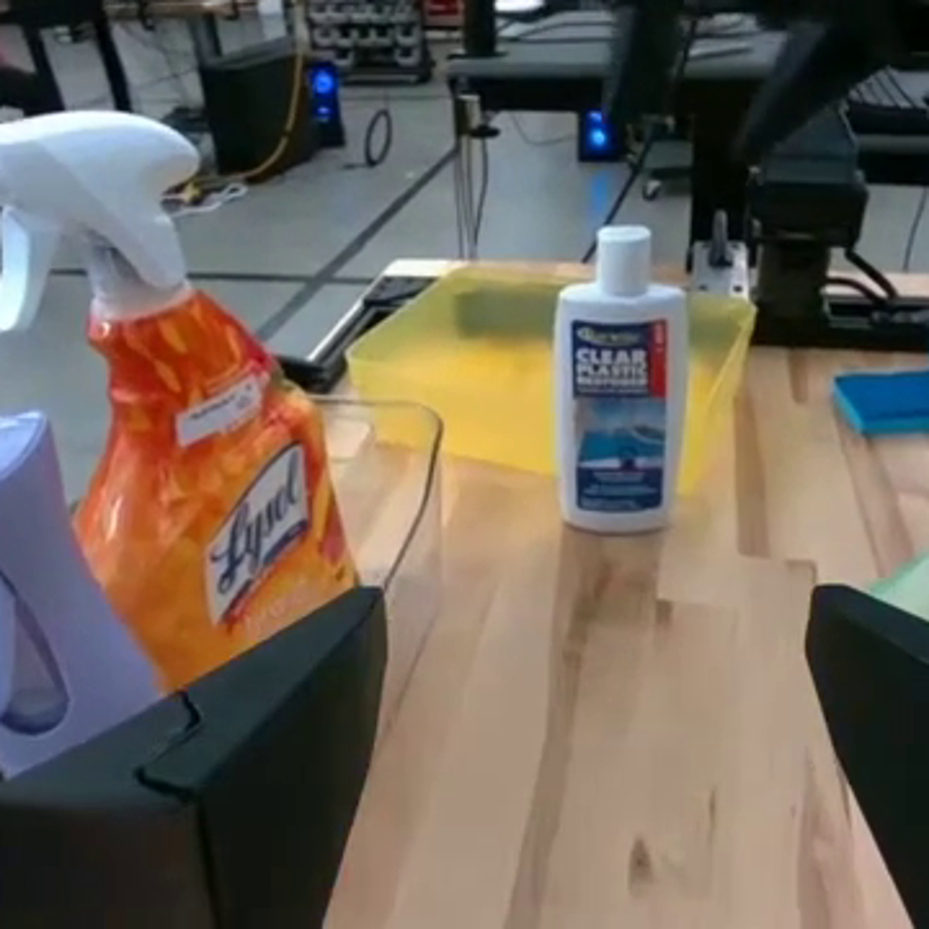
Of the orange spray bottle at x=212, y=538 and the yellow tray at x=458, y=357, which one is farther from the camera?
the yellow tray
Is the small white bottle at x=618, y=323's width bigger than 100 mm?
nope
I want to know how far the small white bottle at x=618, y=323 is from the camera. Report lengths in millimeters.
429 mm
